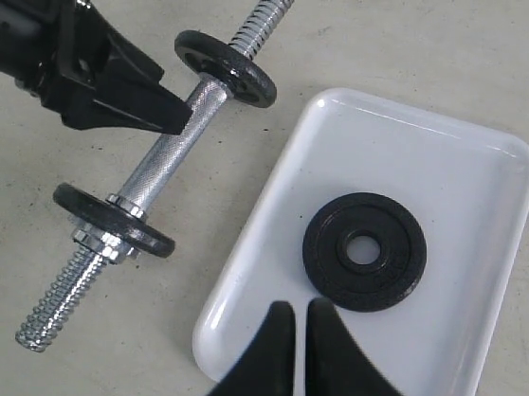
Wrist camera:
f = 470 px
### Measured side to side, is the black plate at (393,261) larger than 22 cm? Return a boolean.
false

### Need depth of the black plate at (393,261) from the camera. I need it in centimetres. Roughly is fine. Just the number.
35

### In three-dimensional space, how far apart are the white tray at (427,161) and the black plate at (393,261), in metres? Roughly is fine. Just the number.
0.10

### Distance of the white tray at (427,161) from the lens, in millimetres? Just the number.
393

